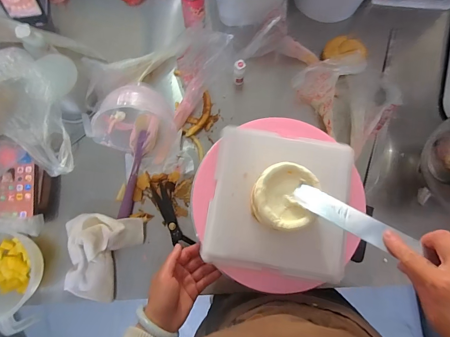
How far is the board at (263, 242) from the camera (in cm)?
49.2
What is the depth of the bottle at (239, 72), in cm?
65.9
